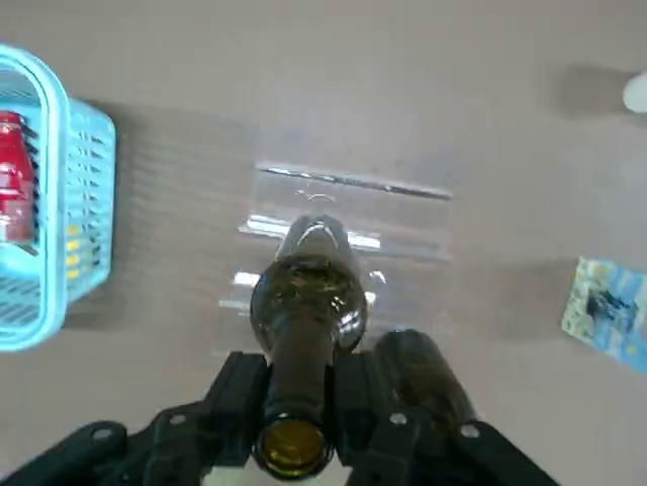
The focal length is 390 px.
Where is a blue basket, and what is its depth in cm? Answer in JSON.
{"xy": [27, 299], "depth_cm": 52.1}
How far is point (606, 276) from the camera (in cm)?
55.1
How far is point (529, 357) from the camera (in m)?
0.631
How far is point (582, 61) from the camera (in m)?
0.555
